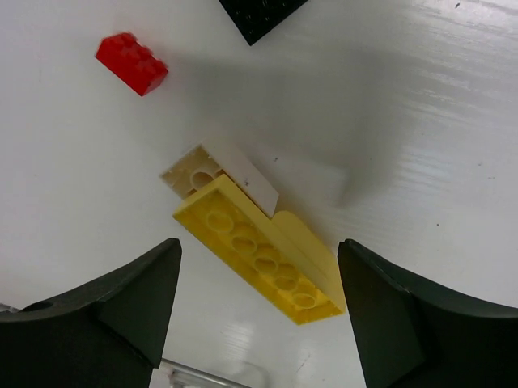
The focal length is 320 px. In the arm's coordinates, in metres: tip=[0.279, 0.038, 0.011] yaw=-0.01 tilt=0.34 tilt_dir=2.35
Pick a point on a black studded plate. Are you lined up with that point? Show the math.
Black studded plate: at (256, 16)
Spot straight below the gripper: (258, 244)
Error right in the picture ≈ -0.008 m
Error up in the picture ≈ 0.090 m
Picture right, in the arm's axes = (cos(yaw), sin(yaw)) = (cos(-0.01), sin(-0.01)) = (1.000, -0.010)
Picture up, in the arm's axes = (-sin(yaw), cos(yaw)) = (0.010, 1.000)
Move = error right · picture right + error up · picture up = -0.008 · (1.000, -0.010) + 0.090 · (0.010, 1.000) = (-0.007, 0.090) m
Goal = tip + move = (0.279, 0.038) + (-0.007, 0.090) = (0.272, 0.128) m
Length of the move = √((-0.007)² + 0.090²) = 0.090 m
Lined up (within 0.02 m)? 0.090 ≥ 0.02, so no
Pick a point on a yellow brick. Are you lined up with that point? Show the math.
Yellow brick: at (222, 217)
Spot straight below the gripper: (258, 244)
Error right in the picture ≈ -0.017 m
Error up in the picture ≈ 0.014 m
Picture right, in the arm's axes = (cos(yaw), sin(yaw)) = (cos(-0.01), sin(-0.01)) = (1.000, -0.010)
Picture up, in the arm's axes = (-sin(yaw), cos(yaw)) = (0.010, 1.000)
Move = error right · picture right + error up · picture up = -0.017 · (1.000, -0.010) + 0.014 · (0.010, 1.000) = (-0.017, 0.014) m
Goal = tip + move = (0.279, 0.038) + (-0.017, 0.014) = (0.262, 0.052) m
Length of the move = √((-0.017)² + 0.014²) = 0.022 m
Lined up (within 0.02 m)? 0.022 ≥ 0.02, so no
